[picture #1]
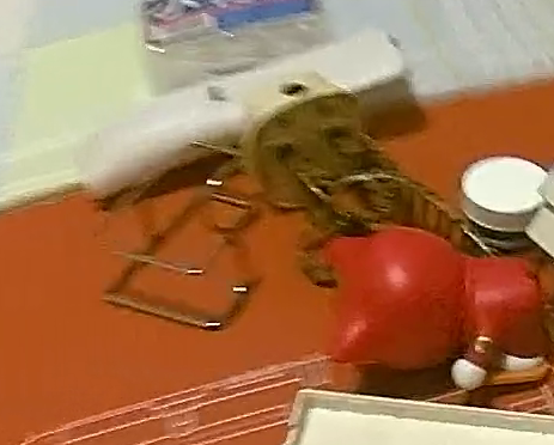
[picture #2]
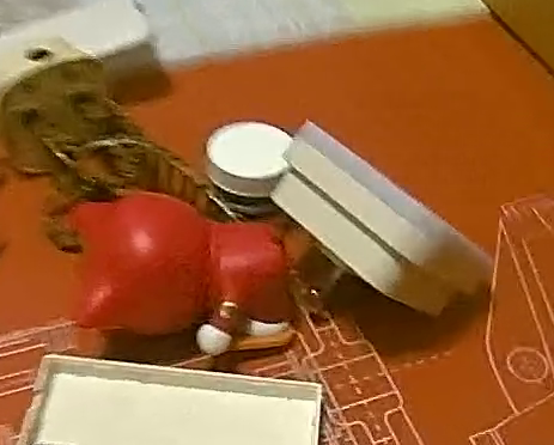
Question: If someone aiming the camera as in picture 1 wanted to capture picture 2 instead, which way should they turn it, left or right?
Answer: Right

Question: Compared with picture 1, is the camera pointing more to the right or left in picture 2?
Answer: Right

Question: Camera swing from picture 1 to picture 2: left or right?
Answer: Right

